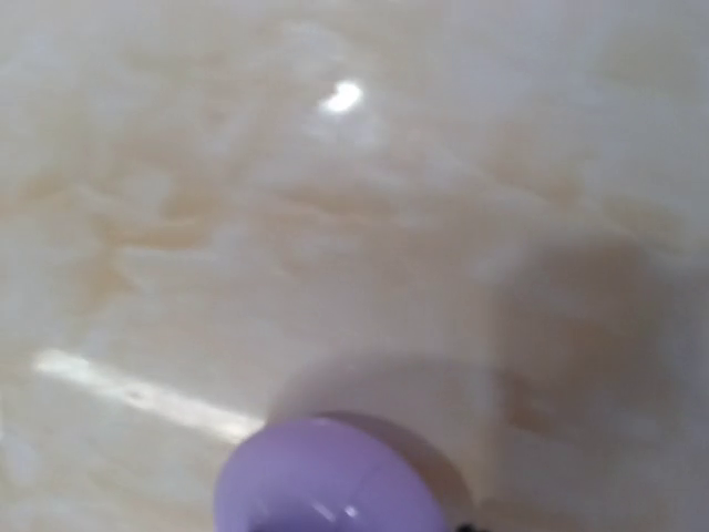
1. What's the z-distance of the spot at (18, 356) from the camera?
A. 4.4 cm
B. 12.7 cm
C. 7.5 cm
D. 2.6 cm
B
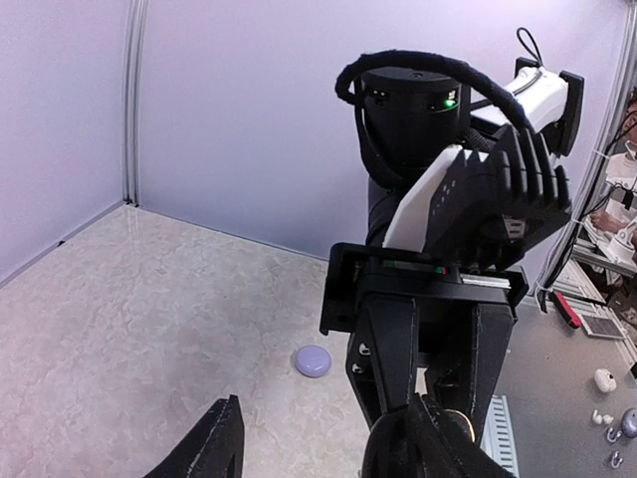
2. What's the z-distance of the spot at (309, 403) from the camera?
A. 6.0 cm
B. 21.5 cm
C. 11.3 cm
D. 40.6 cm
D
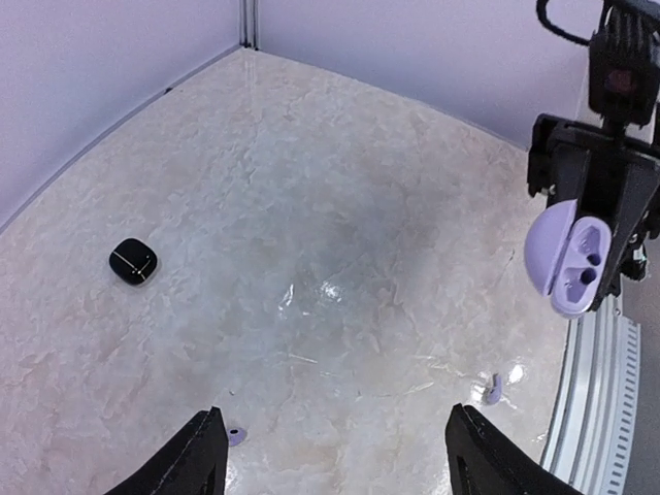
3. What's the z-distance of the spot at (268, 341) from the camera?
A. 33.0 cm
B. 21.5 cm
C. 9.1 cm
D. 14.0 cm
A
